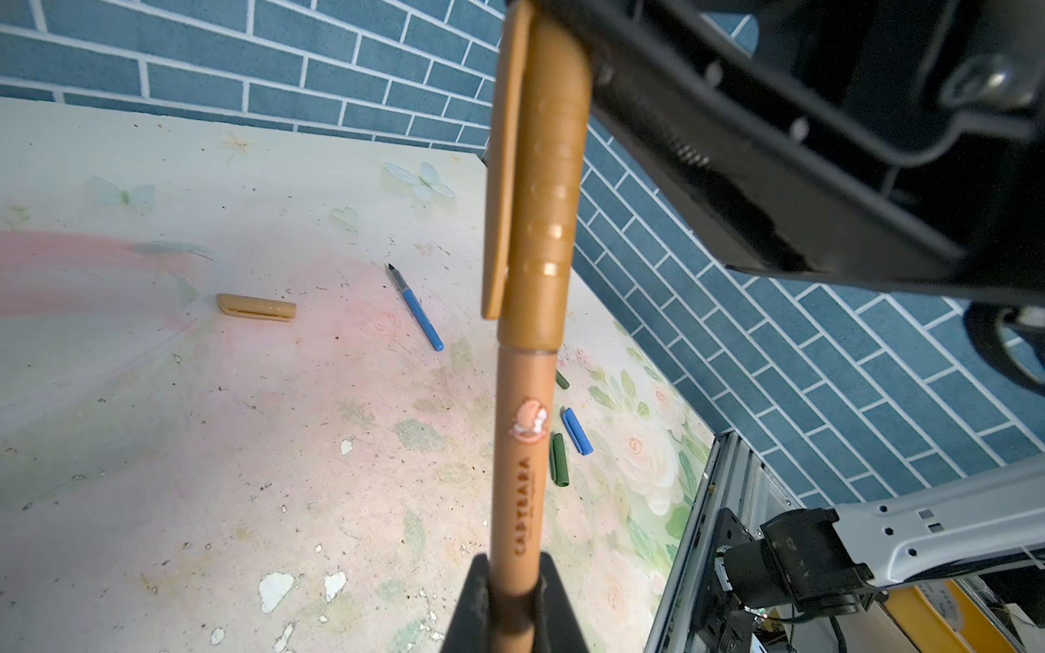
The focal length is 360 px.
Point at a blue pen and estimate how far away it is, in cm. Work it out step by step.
Location: (397, 277)
Endpoints: (389, 264), (441, 350)
Size in pixels = sqrt((441 - 389)^2 + (350 - 264)^2) = 100 px
Actual size: about 12.0 cm
Depth = focal length * actual size / size in pixels = 360 * 12.0 / 100 = 43.2 cm
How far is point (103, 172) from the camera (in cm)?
32.3
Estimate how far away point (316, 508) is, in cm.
27.1
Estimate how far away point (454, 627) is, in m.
0.070
